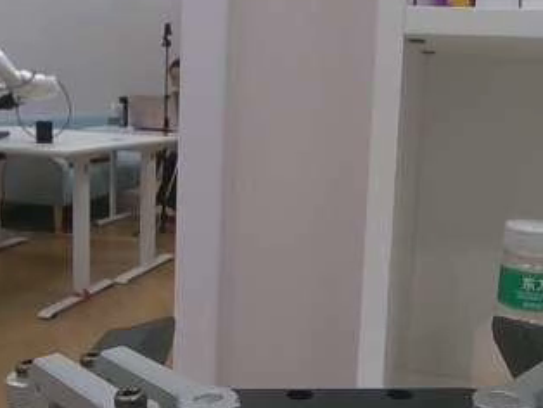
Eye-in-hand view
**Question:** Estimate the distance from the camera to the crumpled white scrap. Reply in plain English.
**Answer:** I can't tell, because I don't see any crumpled white scrap.

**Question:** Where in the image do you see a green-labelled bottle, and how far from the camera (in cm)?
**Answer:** (x=531, y=267), 45 cm

